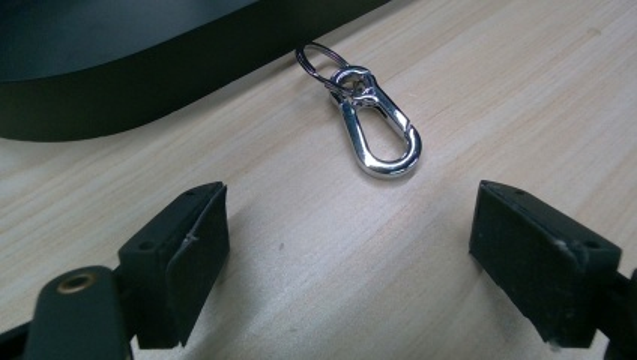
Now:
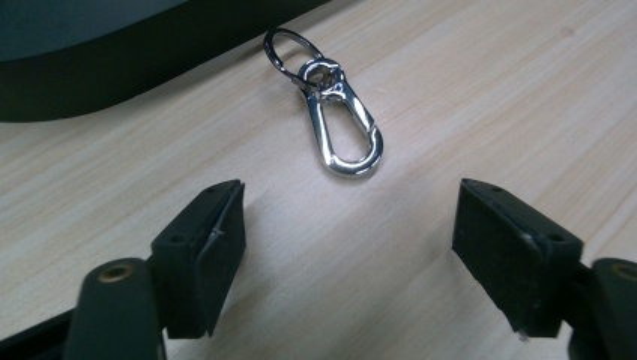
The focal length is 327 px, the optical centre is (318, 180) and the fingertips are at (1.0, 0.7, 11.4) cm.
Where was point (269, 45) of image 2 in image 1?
[302, 55]
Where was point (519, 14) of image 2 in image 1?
[541, 19]
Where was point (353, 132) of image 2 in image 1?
[388, 135]
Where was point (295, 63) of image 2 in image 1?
[326, 73]
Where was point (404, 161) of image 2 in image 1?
[444, 160]
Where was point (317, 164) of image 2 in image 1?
[354, 167]
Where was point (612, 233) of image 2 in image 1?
out of view
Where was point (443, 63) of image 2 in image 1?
[472, 67]
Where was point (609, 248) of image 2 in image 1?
out of view
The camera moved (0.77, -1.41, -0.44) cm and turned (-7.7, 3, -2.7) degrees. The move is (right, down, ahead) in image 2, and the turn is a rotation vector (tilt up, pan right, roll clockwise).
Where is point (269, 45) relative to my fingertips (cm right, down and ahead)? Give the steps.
In image 1: (302, 55)
Lens distortion: small
With the camera's turn undone = (302, 55) rotated by (7.7, -3, 2.7) degrees = (291, 0)
Disparity in y = 0 - 45 = -45 px
Pixels from centre = 0 - 180 = -180 px
Depth = (focal length * move down - pixels from centre * move ahead) / disparity = (327 * (-1.41) - (-180) * (-0.44)) / (-45) = (-461.07 - 79.2) / (-45) = -540.27 / (-45) = 12.0 cm
Right of the camera = (x - centre x) * depth / focal length = (269 - 318) * 12.0 / 327 = -1.8 cm
Down from the camera = (y - centre y) * depth / focal length = (45 - 180) * 12.0 / 327 = -5.0 cm
Offset = (right, down, depth) - fingertips = (-1.8, -5.0, 12.0) - (1.0, 0.7, 11.4) = (-2.8, -5.7, 0.6) cm
Would closing now pinch that exact spot? no
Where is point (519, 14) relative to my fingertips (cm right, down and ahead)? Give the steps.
In image 1: (541, 19)
Lens distortion: small
With the camera's turn undone = (541, 19) rotated by (7.7, -3, 2.7) degrees = (541, -22)
Disparity in y = -22 - 14 = -36 px
Pixels from centre = -22 - 180 = -202 px
Depth = (focal length * move down - pixels from centre * move ahead) / disparity = (327 * (-1.41) - (-202) * (-0.44)) / (-36) = (-461.07 - 88.88) / (-36) = -549.95 / (-36) = 15.3 cm
Right of the camera: about 9.5 cm
Down from the camera: about -7.9 cm
Offset = (right, down, depth) - fingertips = (9.5, -7.9, 15.3) - (1.0, 0.7, 11.4) = (8.5, -8.6, 3.9) cm
Would closing now pinch that exact spot? no
